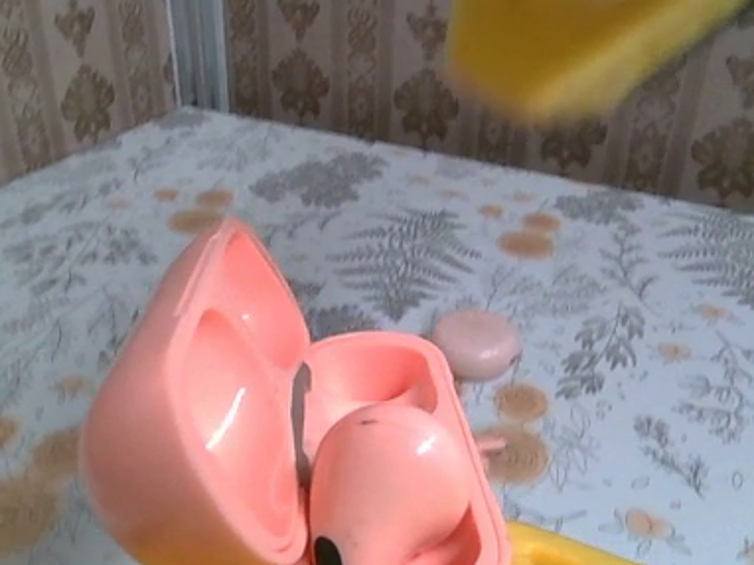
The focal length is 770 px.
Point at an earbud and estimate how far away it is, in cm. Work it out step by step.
Position in the image: (389, 484)
Edge pixels: (311, 496), (464, 511)
Apparent size = sqrt((464 - 311)^2 + (511 - 496)^2) = 154 px
Real size: about 1.4 cm
Distance = focal length * real size / apparent size = 770 * 1.4 / 154 = 7.0 cm
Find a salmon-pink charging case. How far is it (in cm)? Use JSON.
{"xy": [192, 445], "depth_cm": 5.5}
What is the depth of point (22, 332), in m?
0.43
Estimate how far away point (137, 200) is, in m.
0.59
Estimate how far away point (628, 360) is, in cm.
42.6
